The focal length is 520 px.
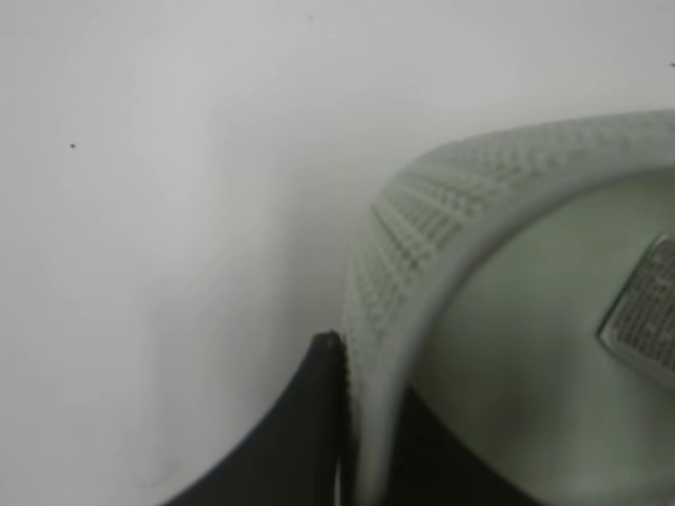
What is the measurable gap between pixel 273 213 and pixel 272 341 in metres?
0.05

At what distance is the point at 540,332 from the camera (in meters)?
0.18

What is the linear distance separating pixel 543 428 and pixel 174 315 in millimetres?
145

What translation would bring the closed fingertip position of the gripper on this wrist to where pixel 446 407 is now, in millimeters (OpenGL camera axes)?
(36, -28, -60)

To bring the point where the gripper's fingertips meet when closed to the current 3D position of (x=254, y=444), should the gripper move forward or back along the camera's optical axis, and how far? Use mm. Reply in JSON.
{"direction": "back", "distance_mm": 45}

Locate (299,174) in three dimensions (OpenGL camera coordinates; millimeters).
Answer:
(-16, 25, -210)

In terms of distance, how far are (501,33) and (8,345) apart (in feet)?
0.76

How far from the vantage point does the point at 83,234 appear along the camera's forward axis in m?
0.20

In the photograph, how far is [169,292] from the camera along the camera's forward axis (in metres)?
0.21

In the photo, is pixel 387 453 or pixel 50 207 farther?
pixel 50 207

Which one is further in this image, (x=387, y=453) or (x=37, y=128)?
(x=37, y=128)

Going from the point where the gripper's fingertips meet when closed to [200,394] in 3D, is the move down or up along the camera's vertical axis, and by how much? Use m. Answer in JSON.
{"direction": "down", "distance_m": 0.034}

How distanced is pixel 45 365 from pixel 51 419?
2.3cm

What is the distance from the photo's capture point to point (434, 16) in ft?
0.69

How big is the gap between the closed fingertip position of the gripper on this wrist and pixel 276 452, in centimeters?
4.8

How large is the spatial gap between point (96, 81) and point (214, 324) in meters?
0.10

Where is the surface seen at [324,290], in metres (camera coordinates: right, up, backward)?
(-0.006, -0.023, -0.218)

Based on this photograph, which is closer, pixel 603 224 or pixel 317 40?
pixel 603 224

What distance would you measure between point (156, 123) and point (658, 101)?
0.21 m

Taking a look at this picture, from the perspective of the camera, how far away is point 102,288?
205mm

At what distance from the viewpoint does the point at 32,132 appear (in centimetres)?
19.3

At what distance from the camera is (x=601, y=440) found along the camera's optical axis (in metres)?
0.18

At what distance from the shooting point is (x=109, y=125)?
0.20 m

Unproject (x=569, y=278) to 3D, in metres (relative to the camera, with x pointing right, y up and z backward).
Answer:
(0.079, -0.015, -0.179)

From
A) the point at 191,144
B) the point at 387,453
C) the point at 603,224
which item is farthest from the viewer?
the point at 191,144

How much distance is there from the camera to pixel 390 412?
0.09 meters

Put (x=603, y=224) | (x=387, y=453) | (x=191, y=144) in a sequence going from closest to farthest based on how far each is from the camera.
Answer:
(x=387, y=453), (x=603, y=224), (x=191, y=144)
